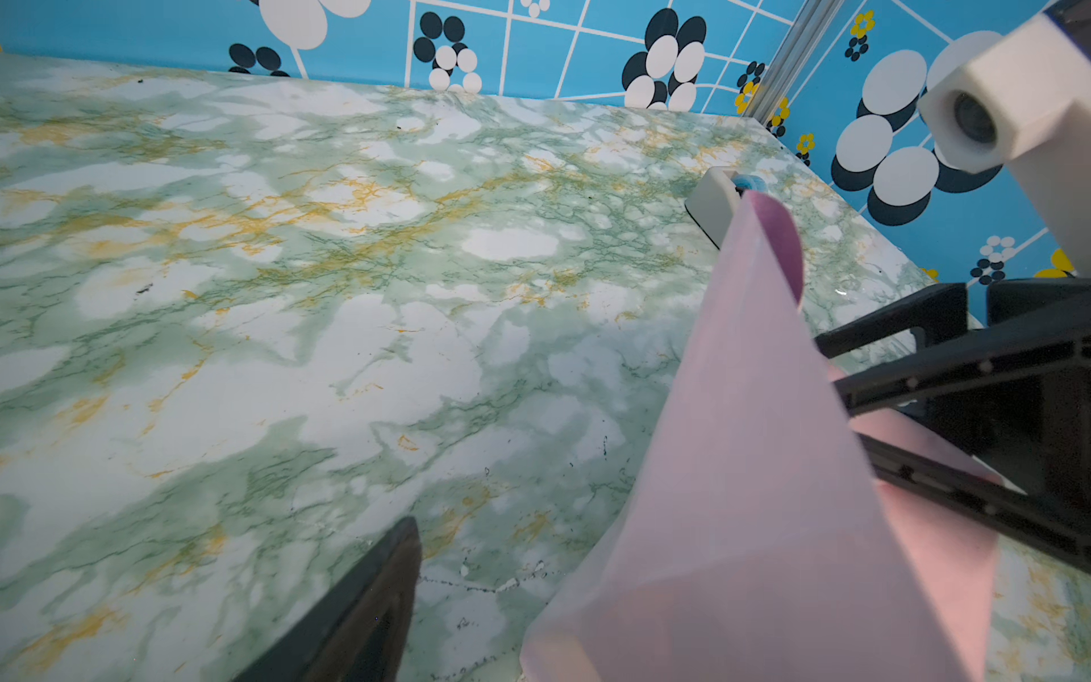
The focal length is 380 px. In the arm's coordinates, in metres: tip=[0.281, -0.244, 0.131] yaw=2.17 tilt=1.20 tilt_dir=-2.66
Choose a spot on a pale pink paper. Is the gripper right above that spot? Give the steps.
Pale pink paper: pixel (748, 574)
Spot straight below the gripper: (498, 603)
Offset right in the picture ≈ 0.025 m
Offset up in the picture ≈ -0.011 m, after correcting for the viewing angle (in raw pixels, the point is above the landing spot)
Picture right, in the arm's axes = (cos(yaw), sin(yaw)) = (cos(2.17), sin(2.17)) = (-0.564, 0.826)
Picture up, in the arm's axes = (-sin(yaw), cos(yaw)) = (-0.826, -0.564)
Move = offset right · picture right + offset up · picture up = 0.025 · (-0.564, 0.826) + (-0.011) · (-0.826, -0.564) = (-0.005, 0.027) m
Target = tip + move = (0.281, -0.244) + (-0.005, 0.027) = (0.276, -0.217) m
Distance to move = √((-0.005)² + 0.027²) = 0.027 m
Lined up (within 0.02 m)? 0.027 ≥ 0.02, so no
